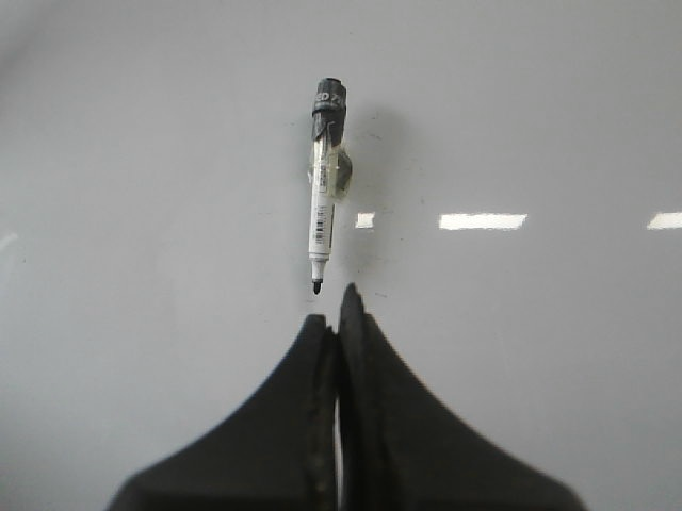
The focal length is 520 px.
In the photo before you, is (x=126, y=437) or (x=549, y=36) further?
(x=549, y=36)

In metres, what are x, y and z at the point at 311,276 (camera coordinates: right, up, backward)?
(-0.020, -0.030, -0.351)

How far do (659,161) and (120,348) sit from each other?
1.267 feet

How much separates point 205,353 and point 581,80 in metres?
0.320

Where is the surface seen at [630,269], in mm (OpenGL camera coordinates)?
(197, -26, -361)

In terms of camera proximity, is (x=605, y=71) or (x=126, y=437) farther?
(x=605, y=71)

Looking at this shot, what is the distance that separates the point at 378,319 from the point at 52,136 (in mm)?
248

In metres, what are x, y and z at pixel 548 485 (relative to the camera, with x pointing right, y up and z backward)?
(0.024, -0.029, -0.060)

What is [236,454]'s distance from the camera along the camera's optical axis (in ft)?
0.212

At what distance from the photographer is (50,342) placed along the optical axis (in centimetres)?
34.1

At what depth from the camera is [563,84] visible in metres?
0.369

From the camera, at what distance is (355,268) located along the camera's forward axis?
0.353 meters

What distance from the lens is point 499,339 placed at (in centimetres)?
35.5

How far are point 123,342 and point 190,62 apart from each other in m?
0.192

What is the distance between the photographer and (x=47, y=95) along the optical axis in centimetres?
34.9

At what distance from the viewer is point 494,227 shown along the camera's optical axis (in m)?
0.359

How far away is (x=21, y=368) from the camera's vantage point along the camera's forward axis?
34.0 centimetres

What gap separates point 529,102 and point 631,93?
2.87 inches

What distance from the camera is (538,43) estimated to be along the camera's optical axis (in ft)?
1.214

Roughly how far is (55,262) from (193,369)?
11.3cm
